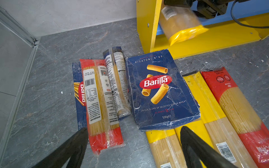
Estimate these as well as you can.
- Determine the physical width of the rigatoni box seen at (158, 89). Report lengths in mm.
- 146mm
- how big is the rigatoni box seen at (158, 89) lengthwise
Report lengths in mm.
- 206mm
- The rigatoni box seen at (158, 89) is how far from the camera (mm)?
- 245mm
